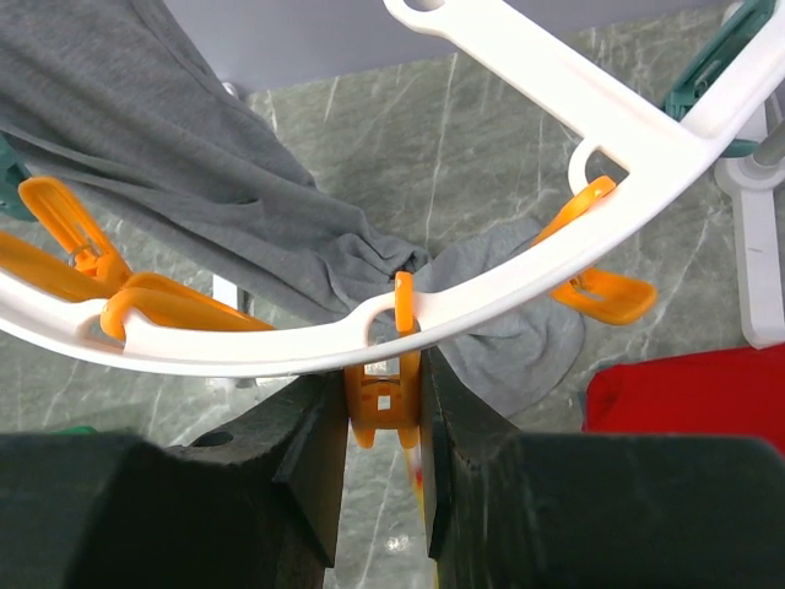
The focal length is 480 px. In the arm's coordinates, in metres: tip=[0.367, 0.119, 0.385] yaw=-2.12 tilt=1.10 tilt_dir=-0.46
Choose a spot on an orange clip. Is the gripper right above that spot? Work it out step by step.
Orange clip: at (383, 401)
Spot straight below the gripper: (384, 351)
Offset right in the picture ≈ 0.004 m
Offset up in the picture ≈ -0.015 m
Picture right, in the arm's axes = (cos(yaw), sin(yaw)) = (cos(-2.12), sin(-2.12)) = (-0.522, -0.853)
Picture up, in the arm's axes = (-sin(yaw), cos(yaw)) = (0.853, -0.522)
Move = offset right × picture right + offset up × picture up = 0.004 × (-0.522, -0.853) + (-0.015) × (0.853, -0.522) = (-0.015, 0.004) m
New position = tip + move = (0.367, 0.119) + (-0.015, 0.004) = (0.352, 0.123) m
Length of the move = √((-0.015)² + 0.004²) = 0.016 m
Lined up (within 0.02 m)? 0.016 < 0.02, so yes
